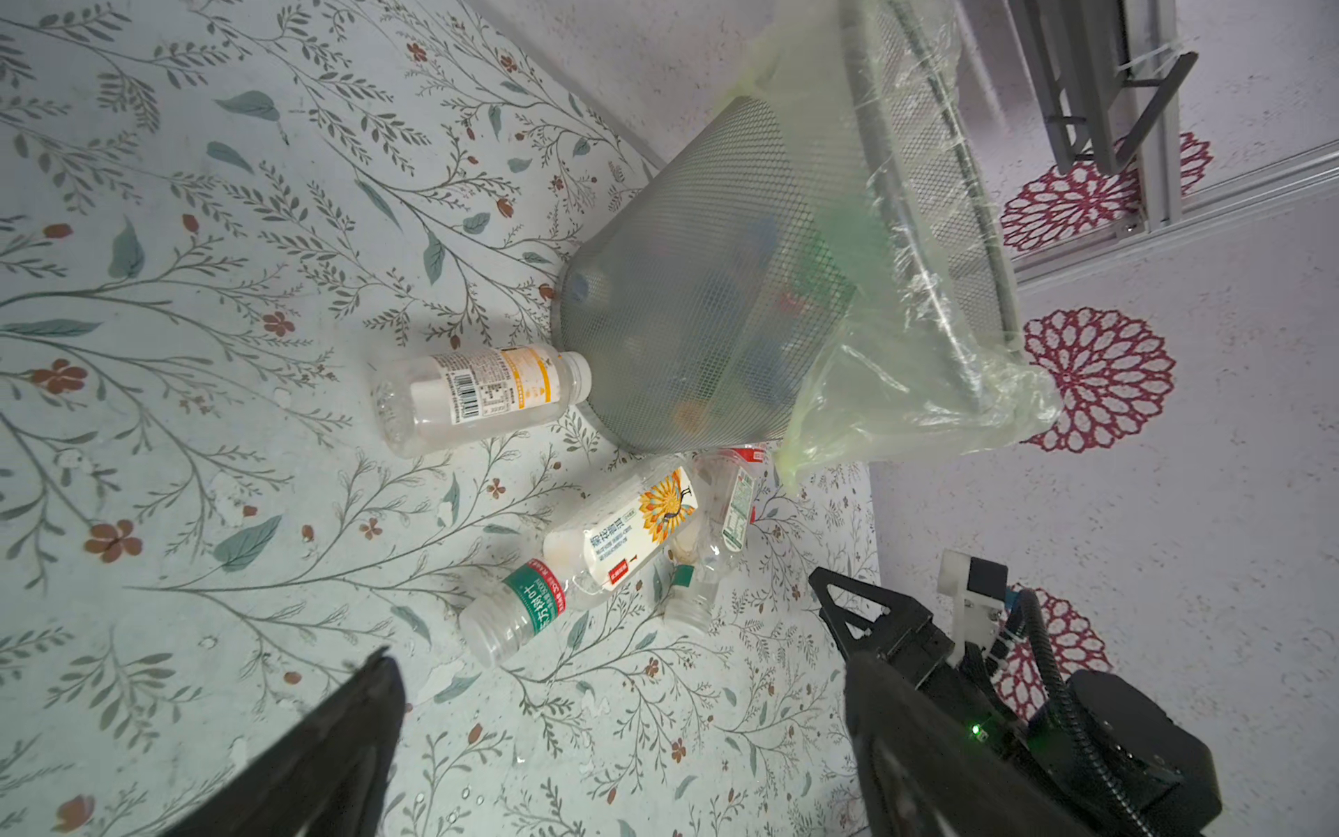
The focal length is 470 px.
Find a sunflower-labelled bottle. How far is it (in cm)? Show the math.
Location: (611, 538)
Edge pixels: (464, 637), (693, 483)
Apparent span = √((693 − 464)² + (637 − 483)²) = 276 px
Real span ≈ 19.9 cm
Depth = focal length × real span ÷ apparent span = 470 × 19.9 ÷ 276 = 33.9 cm
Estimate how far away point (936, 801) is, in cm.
7.0
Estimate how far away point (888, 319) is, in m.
0.21
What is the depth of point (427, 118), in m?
0.38
